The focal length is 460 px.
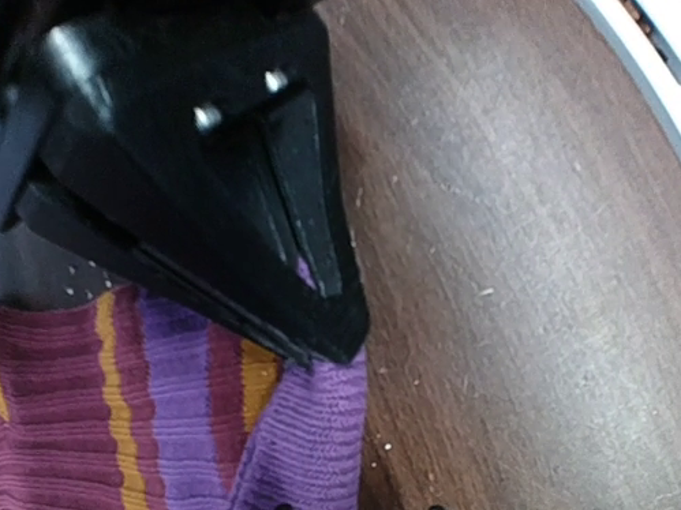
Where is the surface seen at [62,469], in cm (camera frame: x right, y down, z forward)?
(-9.9, 7.3, 12.9)

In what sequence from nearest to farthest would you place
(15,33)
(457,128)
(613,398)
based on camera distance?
1. (15,33)
2. (613,398)
3. (457,128)

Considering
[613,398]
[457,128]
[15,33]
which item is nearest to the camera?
[15,33]

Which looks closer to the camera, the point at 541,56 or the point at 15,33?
the point at 15,33

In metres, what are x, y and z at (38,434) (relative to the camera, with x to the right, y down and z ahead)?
(-0.108, 0.061, 0.131)

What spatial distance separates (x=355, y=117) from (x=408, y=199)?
0.030 meters

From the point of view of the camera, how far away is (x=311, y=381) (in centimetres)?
10.7

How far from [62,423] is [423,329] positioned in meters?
0.124

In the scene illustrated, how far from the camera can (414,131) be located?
0.128 meters

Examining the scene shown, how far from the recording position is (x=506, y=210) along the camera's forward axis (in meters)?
0.120

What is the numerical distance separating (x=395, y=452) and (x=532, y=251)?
66 millimetres

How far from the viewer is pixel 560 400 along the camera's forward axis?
10.9 cm

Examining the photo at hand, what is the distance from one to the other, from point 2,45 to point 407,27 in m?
0.116

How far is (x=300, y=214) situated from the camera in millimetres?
104

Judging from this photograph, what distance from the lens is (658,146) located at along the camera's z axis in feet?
0.371

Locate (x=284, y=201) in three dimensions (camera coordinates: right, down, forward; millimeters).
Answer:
(-13, -13, 106)

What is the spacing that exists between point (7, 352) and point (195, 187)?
0.128 meters

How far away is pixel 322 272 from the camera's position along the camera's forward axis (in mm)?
104

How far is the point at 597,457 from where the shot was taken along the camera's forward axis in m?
0.104

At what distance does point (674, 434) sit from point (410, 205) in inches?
4.02

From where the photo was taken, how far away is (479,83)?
12.7 centimetres

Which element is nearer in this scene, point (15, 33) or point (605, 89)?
point (15, 33)
